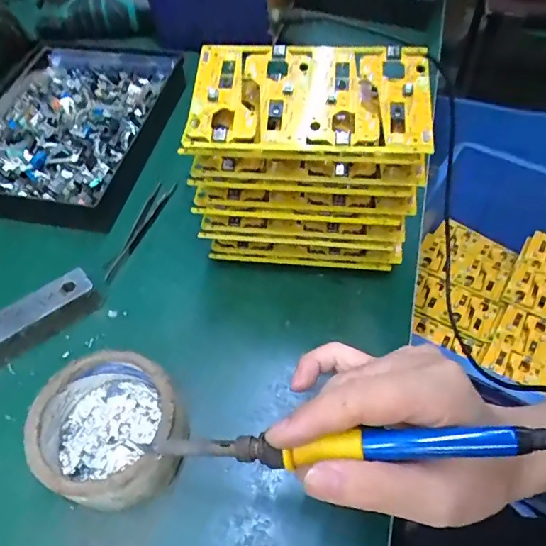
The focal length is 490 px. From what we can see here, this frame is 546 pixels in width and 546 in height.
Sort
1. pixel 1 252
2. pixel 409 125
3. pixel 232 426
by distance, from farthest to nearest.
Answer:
pixel 1 252 > pixel 232 426 > pixel 409 125

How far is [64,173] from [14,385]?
0.20 m

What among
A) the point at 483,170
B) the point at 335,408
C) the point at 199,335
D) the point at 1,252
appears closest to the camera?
the point at 335,408

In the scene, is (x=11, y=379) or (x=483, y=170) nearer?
(x=11, y=379)

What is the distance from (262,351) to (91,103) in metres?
0.31

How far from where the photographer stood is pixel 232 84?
0.991ft

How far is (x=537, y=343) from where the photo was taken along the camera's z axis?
69.4 centimetres

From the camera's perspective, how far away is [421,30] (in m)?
0.69

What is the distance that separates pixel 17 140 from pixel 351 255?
32.9 cm

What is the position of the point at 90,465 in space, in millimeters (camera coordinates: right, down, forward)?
(-113, 119, 305)

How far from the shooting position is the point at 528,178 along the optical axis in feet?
2.83

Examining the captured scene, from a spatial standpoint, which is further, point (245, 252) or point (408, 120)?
point (245, 252)

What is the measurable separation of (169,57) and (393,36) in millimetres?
252

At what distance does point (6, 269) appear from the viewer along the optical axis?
41.8 cm

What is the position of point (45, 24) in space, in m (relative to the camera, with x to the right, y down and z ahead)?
(-0.270, -0.295, 0.585)

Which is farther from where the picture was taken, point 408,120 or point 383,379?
point 408,120

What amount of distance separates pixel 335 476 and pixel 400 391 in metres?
0.05

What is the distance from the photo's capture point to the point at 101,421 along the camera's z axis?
1.048ft

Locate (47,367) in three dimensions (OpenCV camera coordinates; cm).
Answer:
(-16.3, 6.9, 35.6)

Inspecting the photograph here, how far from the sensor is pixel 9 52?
1.846 ft

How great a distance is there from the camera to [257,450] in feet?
0.80

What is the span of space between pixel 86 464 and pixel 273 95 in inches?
9.95

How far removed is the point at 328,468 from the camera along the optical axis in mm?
226
